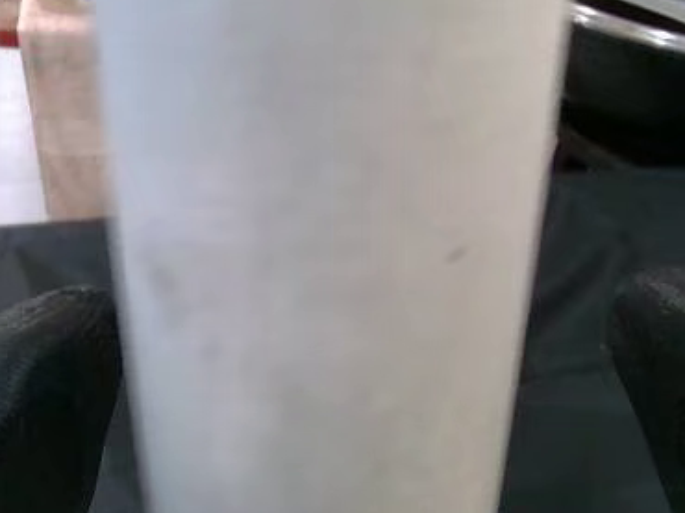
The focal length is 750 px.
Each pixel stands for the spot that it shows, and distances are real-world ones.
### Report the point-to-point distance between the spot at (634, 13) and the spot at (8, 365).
roughly 60.9 centimeters

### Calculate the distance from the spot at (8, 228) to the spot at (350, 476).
roughly 36.9 centimeters

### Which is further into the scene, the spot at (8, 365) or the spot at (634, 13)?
the spot at (634, 13)

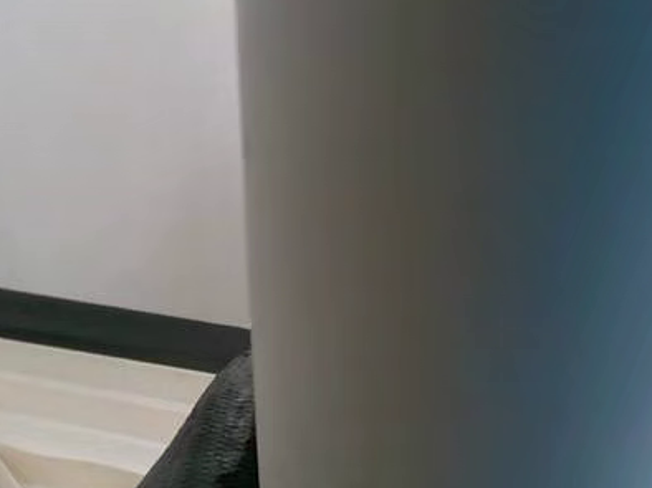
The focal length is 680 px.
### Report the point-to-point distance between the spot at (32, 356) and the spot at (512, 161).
roughly 58.8 centimeters

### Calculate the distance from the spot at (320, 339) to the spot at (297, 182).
roughly 1.4 centimeters

